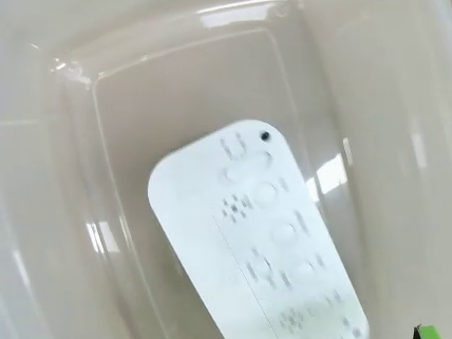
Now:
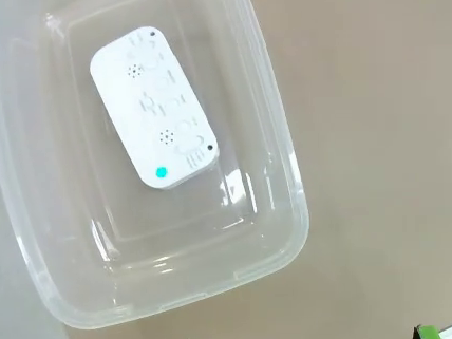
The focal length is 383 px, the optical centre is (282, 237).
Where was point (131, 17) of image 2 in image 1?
[206, 70]
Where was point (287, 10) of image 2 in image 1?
[446, 79]
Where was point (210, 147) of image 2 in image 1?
[357, 332]
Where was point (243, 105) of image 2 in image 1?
[383, 231]
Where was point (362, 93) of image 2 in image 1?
out of view
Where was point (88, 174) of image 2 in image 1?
[150, 325]
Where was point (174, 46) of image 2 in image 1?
[281, 130]
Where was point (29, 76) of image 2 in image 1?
[38, 182]
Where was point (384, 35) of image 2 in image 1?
out of view
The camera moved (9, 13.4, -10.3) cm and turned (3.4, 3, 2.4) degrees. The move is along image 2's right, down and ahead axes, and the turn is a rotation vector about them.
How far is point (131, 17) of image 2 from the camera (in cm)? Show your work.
Same point in image 1: (206, 70)
Lens distortion: too large to triangulate
Estimated depth: about 31.7 cm
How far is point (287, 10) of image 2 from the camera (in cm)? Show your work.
Same point in image 1: (446, 79)
Lens distortion: too large to triangulate
Estimated depth: about 34.4 cm
